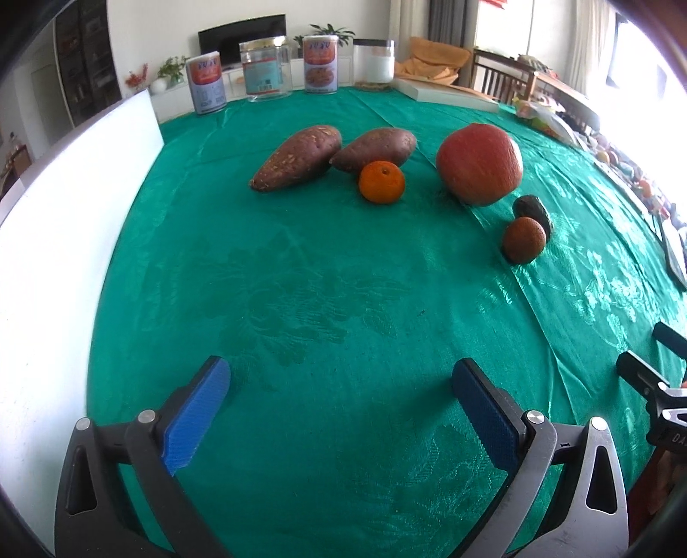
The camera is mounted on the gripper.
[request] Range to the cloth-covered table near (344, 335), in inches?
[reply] 4.9 in
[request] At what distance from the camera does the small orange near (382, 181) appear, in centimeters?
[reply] 16.6 cm
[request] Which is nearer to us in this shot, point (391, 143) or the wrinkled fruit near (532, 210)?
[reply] The wrinkled fruit near (532, 210)
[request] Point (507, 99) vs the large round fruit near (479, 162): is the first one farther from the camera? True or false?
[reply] True
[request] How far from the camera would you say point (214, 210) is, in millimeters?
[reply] 183 mm
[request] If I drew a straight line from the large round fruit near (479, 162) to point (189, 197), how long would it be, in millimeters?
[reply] 230 mm
